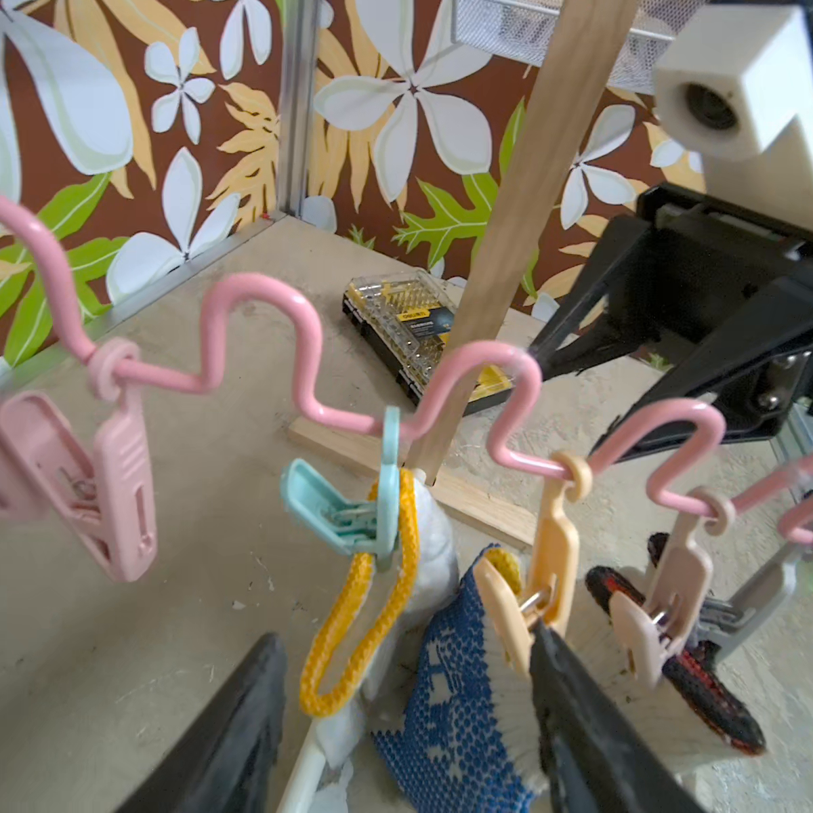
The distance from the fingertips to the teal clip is 5.1 cm.
